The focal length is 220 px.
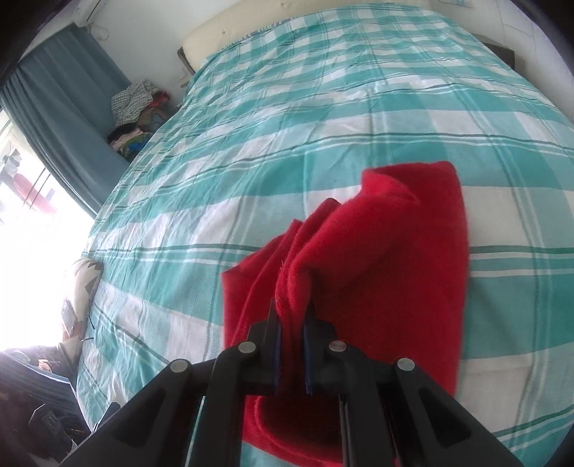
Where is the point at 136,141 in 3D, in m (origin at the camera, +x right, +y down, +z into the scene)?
(-1.322, -0.918, 1.421)

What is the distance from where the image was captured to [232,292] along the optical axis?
215mm

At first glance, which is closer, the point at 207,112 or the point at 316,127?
the point at 316,127

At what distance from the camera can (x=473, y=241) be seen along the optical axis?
5.79 inches

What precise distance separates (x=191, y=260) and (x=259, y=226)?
108 mm

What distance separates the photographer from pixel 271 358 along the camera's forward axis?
71 mm

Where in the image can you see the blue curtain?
(61,108)

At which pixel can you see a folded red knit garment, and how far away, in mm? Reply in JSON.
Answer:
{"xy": [387, 259], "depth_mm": 127}

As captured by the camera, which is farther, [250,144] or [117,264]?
[117,264]

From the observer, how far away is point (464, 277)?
4.94 inches

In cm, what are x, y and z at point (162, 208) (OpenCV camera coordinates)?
(-27.0, -8.3, 41.4)

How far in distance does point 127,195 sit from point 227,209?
61.9 centimetres

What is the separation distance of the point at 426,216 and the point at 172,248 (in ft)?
1.116

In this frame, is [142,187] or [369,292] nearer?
[369,292]

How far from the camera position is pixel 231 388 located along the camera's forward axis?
0.054 m

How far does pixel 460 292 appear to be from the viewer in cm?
12.2

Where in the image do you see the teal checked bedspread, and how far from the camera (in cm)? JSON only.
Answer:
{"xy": [323, 108], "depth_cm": 36.4}

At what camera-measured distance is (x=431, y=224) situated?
130mm

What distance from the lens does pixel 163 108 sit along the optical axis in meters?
1.534

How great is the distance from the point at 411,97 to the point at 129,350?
0.656 metres
